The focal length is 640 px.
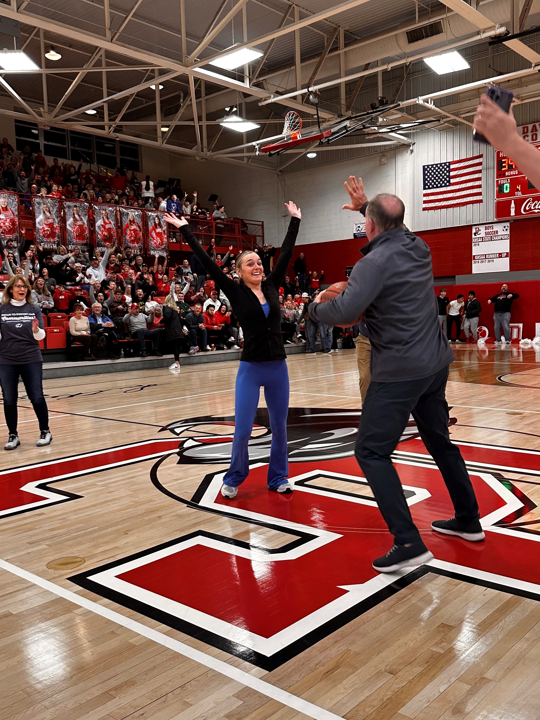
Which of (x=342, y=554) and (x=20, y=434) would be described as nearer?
(x=342, y=554)

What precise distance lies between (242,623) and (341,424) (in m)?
4.67

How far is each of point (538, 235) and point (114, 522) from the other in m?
19.4

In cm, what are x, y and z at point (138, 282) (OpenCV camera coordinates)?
(-355, -210, 1736)

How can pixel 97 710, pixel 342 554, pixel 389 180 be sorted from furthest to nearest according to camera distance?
pixel 389 180
pixel 342 554
pixel 97 710

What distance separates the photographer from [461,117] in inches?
788

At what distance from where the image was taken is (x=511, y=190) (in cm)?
2046

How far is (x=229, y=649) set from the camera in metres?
2.46

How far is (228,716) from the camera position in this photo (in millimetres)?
2041

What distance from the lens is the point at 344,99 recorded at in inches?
820

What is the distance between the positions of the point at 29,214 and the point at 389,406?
16522mm

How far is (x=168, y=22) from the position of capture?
16953mm

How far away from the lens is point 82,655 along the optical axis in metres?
2.45

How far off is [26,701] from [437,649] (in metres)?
1.48

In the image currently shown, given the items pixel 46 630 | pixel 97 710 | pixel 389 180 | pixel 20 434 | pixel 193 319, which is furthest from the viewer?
pixel 389 180

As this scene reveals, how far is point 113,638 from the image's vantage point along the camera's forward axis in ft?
8.44

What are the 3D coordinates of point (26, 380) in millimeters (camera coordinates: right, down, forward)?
(-2410, 201, 6340)

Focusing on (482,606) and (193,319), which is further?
(193,319)

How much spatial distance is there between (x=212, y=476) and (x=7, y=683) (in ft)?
9.52

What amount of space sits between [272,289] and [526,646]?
2.73 m

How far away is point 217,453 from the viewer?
5908 mm

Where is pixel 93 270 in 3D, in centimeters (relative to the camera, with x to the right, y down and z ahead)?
(-460, -233, 1678)

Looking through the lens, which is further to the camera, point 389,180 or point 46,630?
point 389,180
